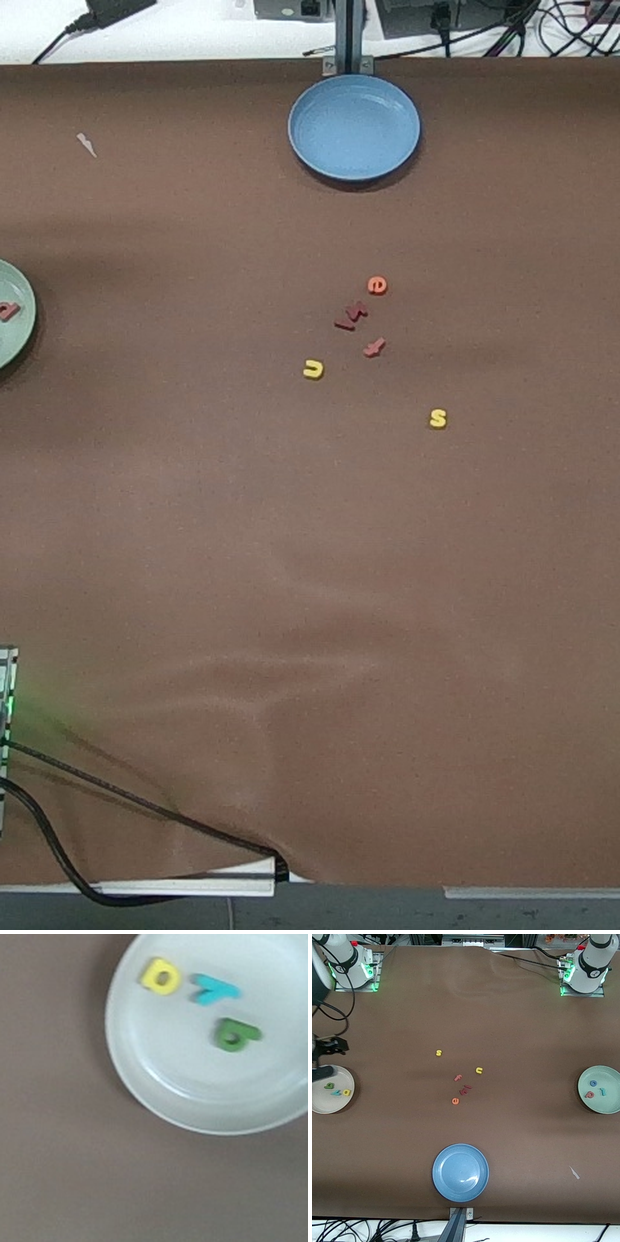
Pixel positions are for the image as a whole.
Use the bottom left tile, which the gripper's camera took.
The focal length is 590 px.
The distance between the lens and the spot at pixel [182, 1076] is 19.1 in.
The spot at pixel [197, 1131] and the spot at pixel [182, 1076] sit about 2.3 in from each other.
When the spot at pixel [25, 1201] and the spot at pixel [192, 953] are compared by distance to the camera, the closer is the spot at pixel [192, 953].
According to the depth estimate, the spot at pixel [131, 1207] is 21.5 in from the camera.
